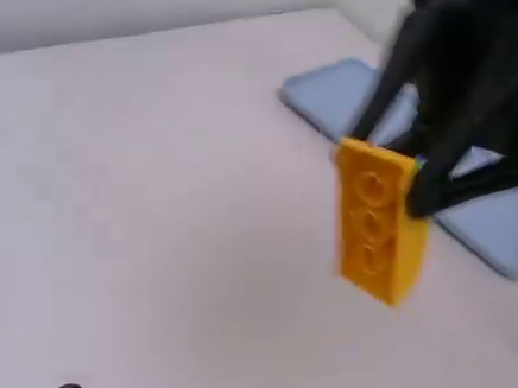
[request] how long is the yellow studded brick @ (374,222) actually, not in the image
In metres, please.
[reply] approximately 0.063 m
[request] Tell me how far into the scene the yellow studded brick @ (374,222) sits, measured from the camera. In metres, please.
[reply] approximately 0.177 m
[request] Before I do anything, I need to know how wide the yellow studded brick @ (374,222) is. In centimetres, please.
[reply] approximately 3.4 cm
